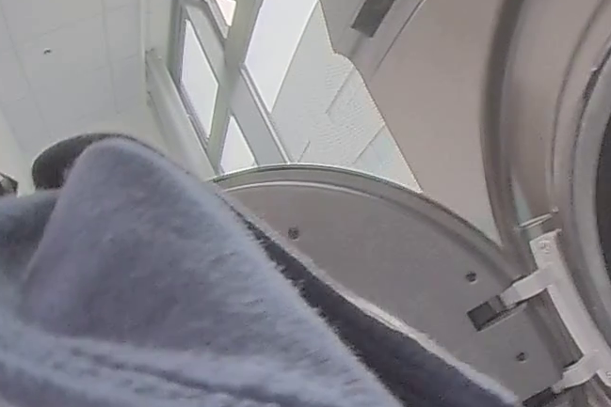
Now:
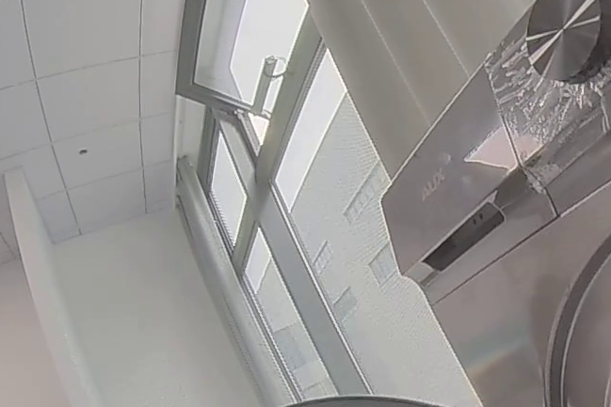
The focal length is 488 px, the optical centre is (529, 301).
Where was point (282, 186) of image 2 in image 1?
[254, 70]
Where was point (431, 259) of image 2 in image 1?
[360, 22]
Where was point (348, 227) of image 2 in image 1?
[320, 102]
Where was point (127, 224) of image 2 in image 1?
[97, 124]
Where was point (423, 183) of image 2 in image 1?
out of view
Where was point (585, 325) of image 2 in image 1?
[521, 55]
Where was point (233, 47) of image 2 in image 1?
out of view
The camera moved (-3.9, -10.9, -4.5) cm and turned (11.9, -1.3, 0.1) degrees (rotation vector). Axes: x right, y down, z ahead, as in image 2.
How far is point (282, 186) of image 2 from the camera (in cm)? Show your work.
Match in image 1: (254, 70)
Lens distortion: too large to triangulate
Depth ≈ 256.4 cm
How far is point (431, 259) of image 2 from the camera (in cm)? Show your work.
Match in image 1: (360, 22)
Lens distortion: too large to triangulate
Depth ≈ 43.6 cm
